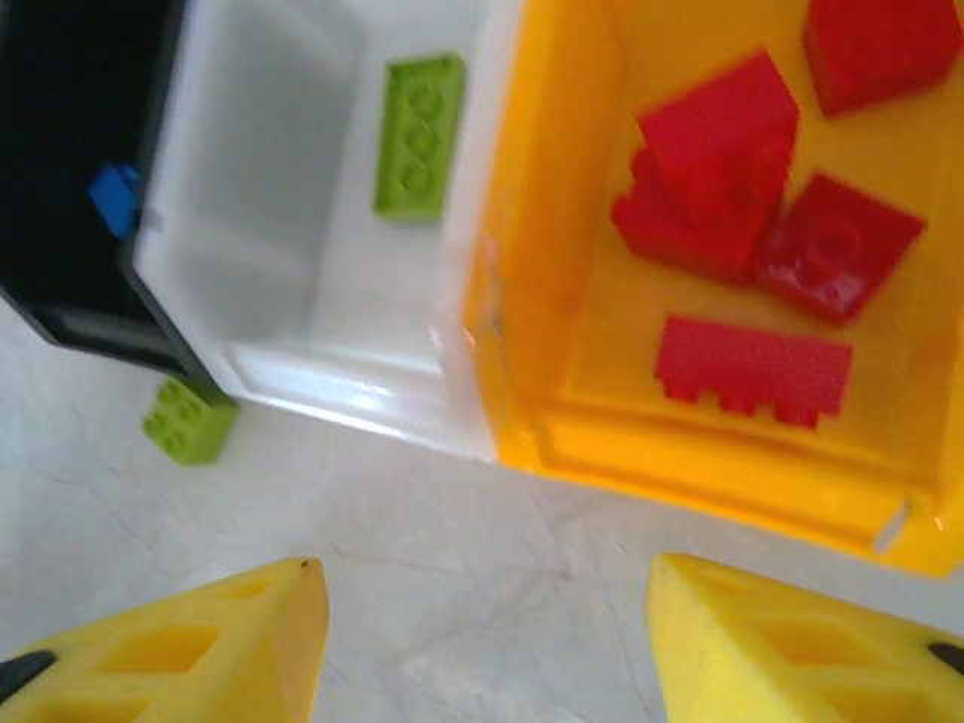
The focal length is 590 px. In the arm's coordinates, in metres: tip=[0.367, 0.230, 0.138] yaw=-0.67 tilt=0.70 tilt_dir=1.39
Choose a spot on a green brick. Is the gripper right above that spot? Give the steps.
Green brick: pixel (424, 89)
Going straight down, the gripper lands at: (614, 510)
Gap right in the picture: about -0.063 m
Gap up in the picture: about 0.163 m
Picture right, in the arm's axes = (cos(yaw), sin(yaw)) = (cos(-0.67), sin(-0.67)) = (0.784, -0.621)
Picture up, in the arm's axes = (-sin(yaw), cos(yaw)) = (0.621, 0.784)
Move = gap right * picture right + gap up * picture up = -0.063 * (0.784, -0.621) + 0.163 * (0.621, 0.784) = (0.052, 0.167) m
Goal = tip + move = (0.367, 0.230) + (0.052, 0.167) = (0.419, 0.397) m
Distance to move = sqrt(0.052^2 + 0.167^2) = 0.175 m
Lined up (within 0.02 m)? 0.175 >= 0.02, so no
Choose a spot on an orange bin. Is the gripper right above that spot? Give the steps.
Orange bin: pixel (567, 312)
Going straight down, the gripper lands at: (614, 510)
Gap right in the picture: about -0.007 m
Gap up in the picture: about 0.066 m
Picture right, in the arm's axes = (cos(yaw), sin(yaw)) = (cos(-0.67), sin(-0.67)) = (0.784, -0.621)
Picture up, in the arm's axes = (-sin(yaw), cos(yaw)) = (0.621, 0.784)
Move = gap right * picture right + gap up * picture up = -0.007 * (0.784, -0.621) + 0.066 * (0.621, 0.784) = (0.035, 0.056) m
Goal = tip + move = (0.367, 0.230) + (0.035, 0.056) = (0.402, 0.286) m
Distance to move = sqrt(0.035^2 + 0.056^2) = 0.066 m
Lined up (within 0.02 m)? 0.066 >= 0.02, so no
